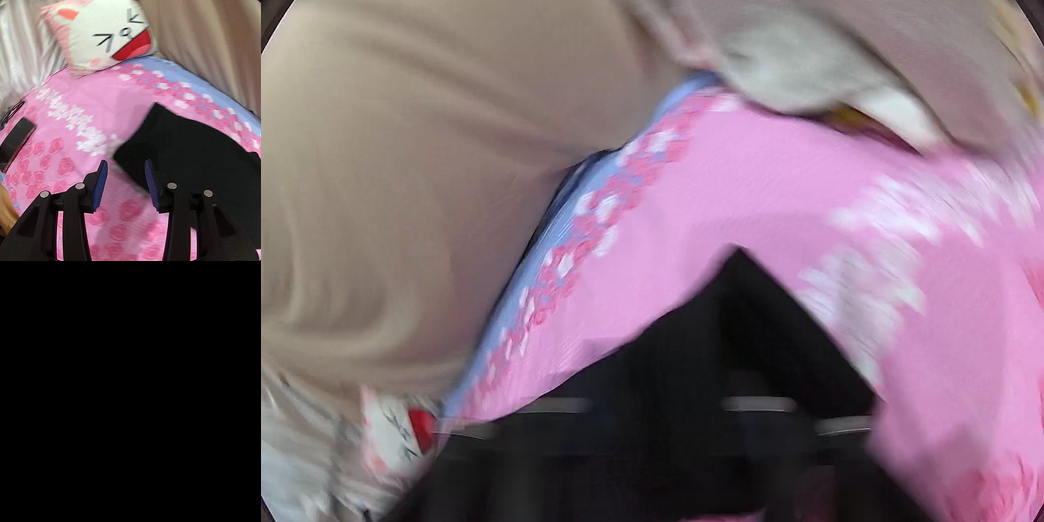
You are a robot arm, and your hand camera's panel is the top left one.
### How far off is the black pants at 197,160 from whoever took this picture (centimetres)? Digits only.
20.1

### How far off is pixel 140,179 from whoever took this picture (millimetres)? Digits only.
187

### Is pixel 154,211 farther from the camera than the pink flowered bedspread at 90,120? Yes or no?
No

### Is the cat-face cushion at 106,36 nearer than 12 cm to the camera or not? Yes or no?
No

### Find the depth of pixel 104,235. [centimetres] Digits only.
13.6

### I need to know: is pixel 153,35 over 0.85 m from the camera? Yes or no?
No

